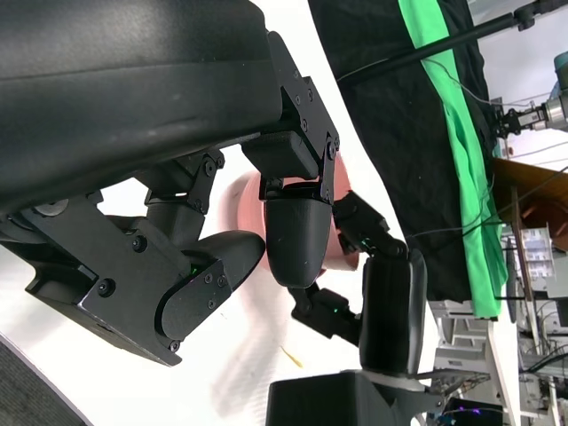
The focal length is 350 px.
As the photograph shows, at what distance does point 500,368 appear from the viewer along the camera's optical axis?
1.198 m

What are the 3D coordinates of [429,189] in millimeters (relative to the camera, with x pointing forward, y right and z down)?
(897, 361, -60)

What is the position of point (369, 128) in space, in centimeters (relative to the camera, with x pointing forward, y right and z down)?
(87.9, 20.2, -21.2)

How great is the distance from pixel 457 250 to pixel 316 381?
3.039 feet

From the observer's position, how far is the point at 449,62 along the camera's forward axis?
2.611ft

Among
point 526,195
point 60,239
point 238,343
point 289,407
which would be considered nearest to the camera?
point 60,239

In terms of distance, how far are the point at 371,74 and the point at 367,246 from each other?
2.108ft

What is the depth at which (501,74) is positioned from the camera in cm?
170.6

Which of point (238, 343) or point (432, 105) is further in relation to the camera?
point (432, 105)

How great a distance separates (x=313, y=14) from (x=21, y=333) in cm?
76.8

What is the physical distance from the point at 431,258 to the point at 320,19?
2.278 feet

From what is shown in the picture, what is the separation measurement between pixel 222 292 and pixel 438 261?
1002mm

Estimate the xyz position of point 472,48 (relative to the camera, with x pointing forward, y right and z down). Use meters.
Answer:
(1.017, 0.536, -0.481)

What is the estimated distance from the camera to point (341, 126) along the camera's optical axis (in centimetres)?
54.0

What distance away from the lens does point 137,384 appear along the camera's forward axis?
9.11 inches

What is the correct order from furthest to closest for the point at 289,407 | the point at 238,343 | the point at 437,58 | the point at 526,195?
the point at 526,195 → the point at 437,58 → the point at 238,343 → the point at 289,407

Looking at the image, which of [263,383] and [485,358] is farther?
[485,358]

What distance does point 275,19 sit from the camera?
0.430m

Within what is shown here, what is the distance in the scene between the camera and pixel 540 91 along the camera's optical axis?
1671mm

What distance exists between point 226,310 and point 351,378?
7.06 inches

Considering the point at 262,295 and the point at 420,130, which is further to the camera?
the point at 420,130

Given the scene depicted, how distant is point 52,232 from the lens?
0.065 m

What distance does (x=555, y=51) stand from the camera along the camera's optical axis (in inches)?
62.33
